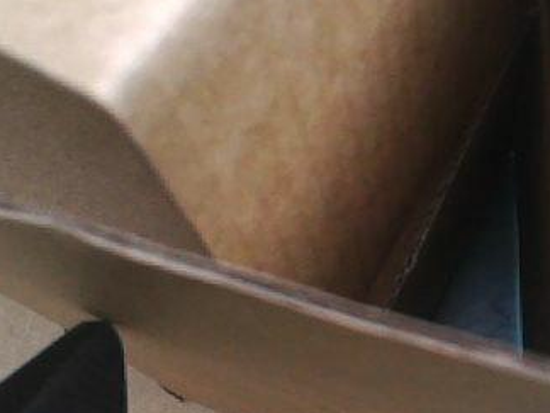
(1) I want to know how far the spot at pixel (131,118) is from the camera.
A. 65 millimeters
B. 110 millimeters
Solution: A
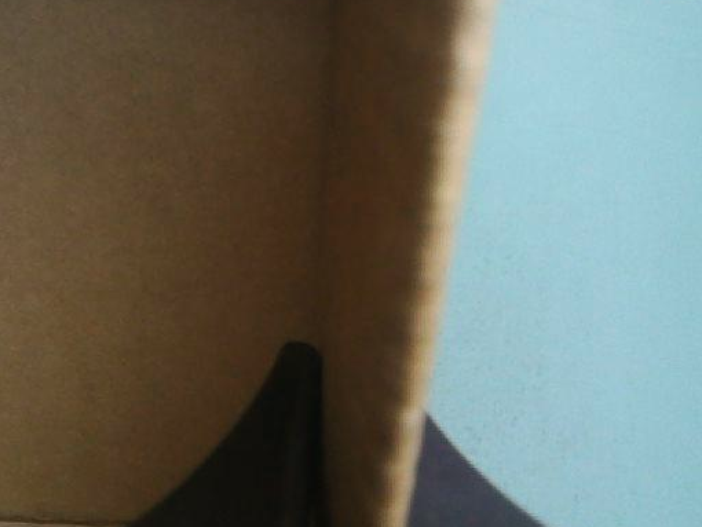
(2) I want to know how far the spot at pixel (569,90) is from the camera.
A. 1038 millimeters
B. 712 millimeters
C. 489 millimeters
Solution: C
